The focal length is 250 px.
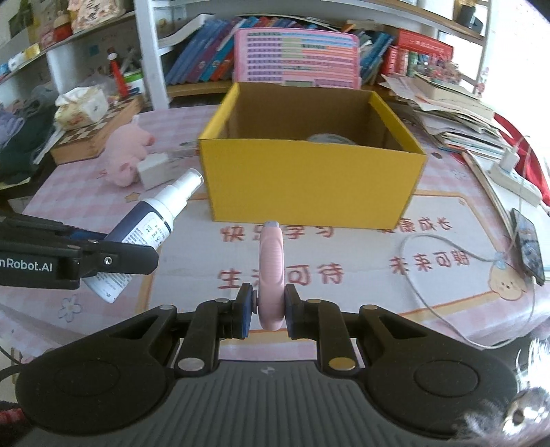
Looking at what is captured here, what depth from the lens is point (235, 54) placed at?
53.1cm

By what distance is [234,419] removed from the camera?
3.9 cm

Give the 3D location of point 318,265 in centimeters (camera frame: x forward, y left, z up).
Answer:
(28.2, -6.0, -4.1)

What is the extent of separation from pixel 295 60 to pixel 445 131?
39.7 cm

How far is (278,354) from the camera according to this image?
0.217 m

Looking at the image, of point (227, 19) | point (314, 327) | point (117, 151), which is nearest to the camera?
point (314, 327)

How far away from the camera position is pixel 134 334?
67mm

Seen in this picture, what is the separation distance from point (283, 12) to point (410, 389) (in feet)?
2.984

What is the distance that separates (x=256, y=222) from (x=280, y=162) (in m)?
0.096

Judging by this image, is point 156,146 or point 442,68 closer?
point 156,146

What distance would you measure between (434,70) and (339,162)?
66.5 cm

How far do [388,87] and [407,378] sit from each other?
2.248ft

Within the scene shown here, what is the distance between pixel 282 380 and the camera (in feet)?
0.162

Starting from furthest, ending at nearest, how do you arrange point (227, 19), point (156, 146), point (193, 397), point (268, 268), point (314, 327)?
point (227, 19) > point (156, 146) > point (268, 268) > point (314, 327) > point (193, 397)

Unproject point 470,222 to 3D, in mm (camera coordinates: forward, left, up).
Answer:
(324, -337, 10)

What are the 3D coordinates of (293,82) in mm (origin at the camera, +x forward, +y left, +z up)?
(564, -70, 363)

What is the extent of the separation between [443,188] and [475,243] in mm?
129

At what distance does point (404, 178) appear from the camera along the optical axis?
25.1 cm

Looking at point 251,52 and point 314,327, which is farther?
point 251,52

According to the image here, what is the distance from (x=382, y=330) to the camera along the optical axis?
0.225ft

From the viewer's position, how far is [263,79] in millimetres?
560

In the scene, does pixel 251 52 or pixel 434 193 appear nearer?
pixel 434 193

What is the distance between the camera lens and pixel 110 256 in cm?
11.5
